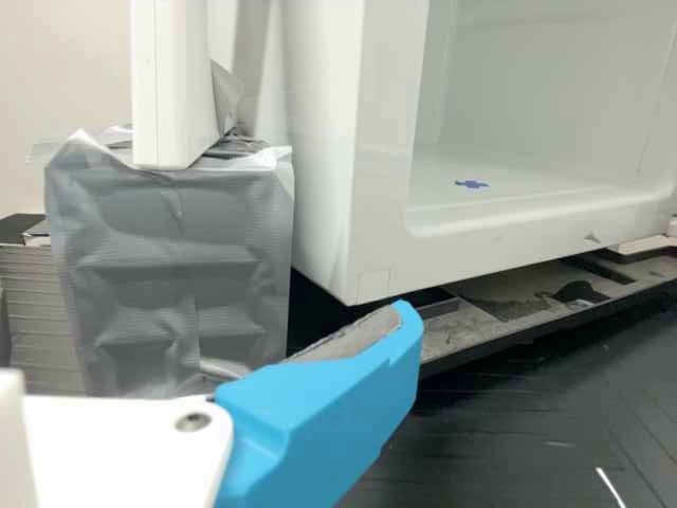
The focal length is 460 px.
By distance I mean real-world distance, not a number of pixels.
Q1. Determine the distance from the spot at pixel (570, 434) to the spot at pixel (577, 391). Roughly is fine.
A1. roughly 0.04m

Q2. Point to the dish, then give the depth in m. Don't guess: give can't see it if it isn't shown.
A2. can't see it

